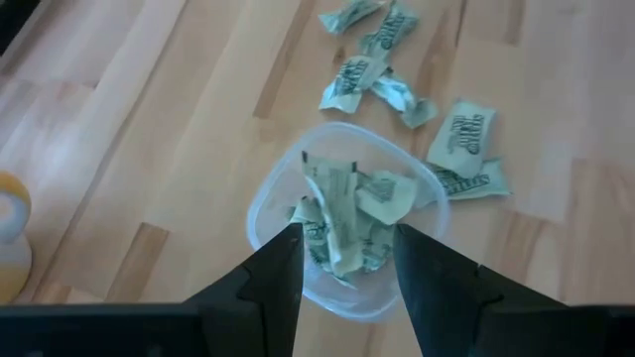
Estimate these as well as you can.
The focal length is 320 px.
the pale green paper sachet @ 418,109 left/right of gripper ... Right.
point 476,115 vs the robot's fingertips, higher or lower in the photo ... Higher.
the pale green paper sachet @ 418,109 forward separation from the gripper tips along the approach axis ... 12 cm.
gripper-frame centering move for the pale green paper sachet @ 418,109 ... Right by 6 cm and up by 3 cm.
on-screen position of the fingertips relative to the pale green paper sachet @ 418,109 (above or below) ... Below.
